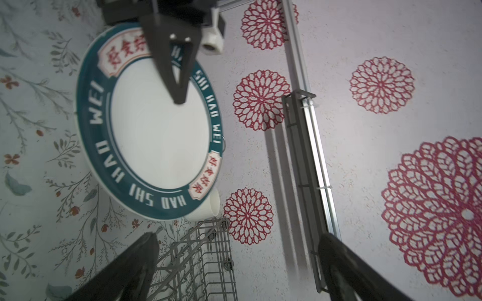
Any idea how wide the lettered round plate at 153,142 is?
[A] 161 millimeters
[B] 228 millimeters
A
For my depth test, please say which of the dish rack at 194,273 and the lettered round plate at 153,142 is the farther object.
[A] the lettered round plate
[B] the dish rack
B
